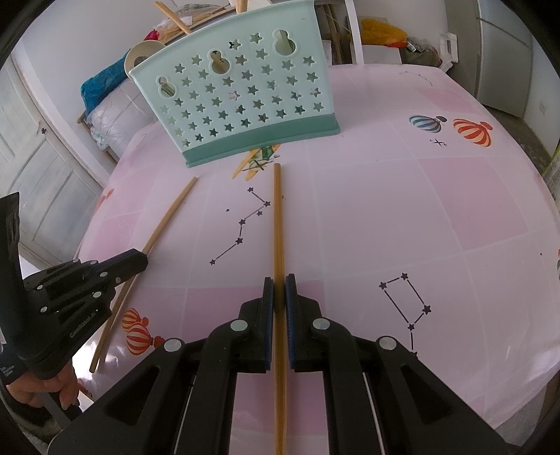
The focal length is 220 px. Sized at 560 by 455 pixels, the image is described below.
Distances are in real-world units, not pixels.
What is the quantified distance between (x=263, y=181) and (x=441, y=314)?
17.3 centimetres

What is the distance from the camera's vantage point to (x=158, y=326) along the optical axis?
0.136 m

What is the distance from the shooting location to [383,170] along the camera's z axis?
0.527 feet

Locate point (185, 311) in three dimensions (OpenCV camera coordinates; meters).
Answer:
(-0.066, 0.058, 0.138)

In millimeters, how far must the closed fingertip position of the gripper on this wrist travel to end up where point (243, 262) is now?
35

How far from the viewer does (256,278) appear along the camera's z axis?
5.49 inches

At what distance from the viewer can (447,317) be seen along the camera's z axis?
0.290 feet

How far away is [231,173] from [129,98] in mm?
894

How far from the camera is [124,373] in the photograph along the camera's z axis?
11.6 centimetres

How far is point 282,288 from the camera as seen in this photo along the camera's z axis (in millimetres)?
127

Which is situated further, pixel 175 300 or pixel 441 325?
pixel 175 300

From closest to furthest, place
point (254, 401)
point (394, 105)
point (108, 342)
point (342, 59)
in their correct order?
point (254, 401)
point (108, 342)
point (394, 105)
point (342, 59)

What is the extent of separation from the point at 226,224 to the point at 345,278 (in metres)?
0.101

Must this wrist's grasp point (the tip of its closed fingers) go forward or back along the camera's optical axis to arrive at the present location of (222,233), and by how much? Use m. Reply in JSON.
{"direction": "forward", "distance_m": 0.039}

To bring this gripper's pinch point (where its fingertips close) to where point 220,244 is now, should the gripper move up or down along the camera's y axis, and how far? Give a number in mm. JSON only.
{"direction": "up", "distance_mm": 26}

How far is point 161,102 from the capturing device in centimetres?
16.6

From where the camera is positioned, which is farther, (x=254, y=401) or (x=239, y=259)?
(x=239, y=259)

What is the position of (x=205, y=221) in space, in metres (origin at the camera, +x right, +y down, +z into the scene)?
(-0.063, -0.009, 0.182)

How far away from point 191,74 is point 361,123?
18.1cm

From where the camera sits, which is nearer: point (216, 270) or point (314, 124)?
point (216, 270)

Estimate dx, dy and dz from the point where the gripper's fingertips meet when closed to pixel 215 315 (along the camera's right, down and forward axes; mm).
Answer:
(-42, 19, 3)

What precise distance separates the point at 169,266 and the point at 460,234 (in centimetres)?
23.0

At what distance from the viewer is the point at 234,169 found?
211mm

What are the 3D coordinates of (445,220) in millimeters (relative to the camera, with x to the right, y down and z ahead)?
(122, -8, 121)

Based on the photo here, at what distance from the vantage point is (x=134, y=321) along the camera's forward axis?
0.143 m

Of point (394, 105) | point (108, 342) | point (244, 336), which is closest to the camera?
point (244, 336)

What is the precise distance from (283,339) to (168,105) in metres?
0.228
